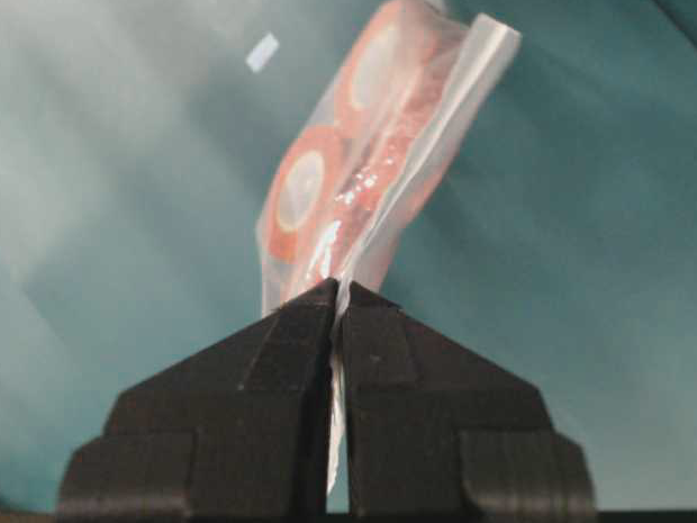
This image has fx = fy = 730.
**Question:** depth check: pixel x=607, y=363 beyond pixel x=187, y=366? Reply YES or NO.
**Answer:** YES.

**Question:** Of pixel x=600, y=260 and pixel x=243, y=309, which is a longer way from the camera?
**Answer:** Pixel x=243, y=309.

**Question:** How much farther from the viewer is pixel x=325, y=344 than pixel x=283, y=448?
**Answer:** Approximately 3.6 cm.

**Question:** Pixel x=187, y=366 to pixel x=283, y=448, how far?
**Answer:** Approximately 2.3 cm.

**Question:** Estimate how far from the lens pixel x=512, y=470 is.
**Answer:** Approximately 7.7 cm.

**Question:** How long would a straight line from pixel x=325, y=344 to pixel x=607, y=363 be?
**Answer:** Approximately 21.3 cm.

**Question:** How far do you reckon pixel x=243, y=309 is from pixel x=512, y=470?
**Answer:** Approximately 29.6 cm.

